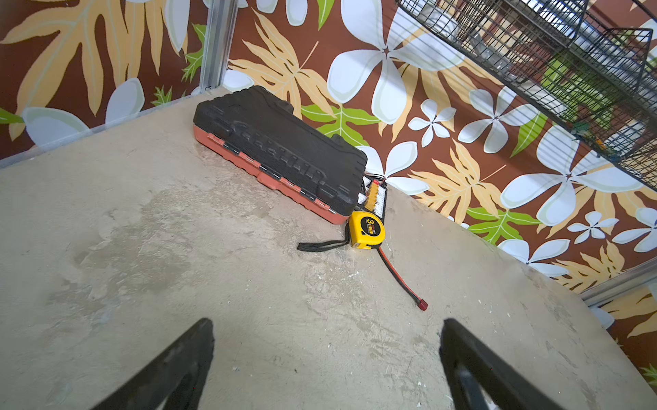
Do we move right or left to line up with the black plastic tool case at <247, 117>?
left
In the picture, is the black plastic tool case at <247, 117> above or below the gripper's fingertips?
above
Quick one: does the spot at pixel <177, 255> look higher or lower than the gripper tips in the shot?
higher
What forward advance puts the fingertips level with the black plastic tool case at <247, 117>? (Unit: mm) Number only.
311
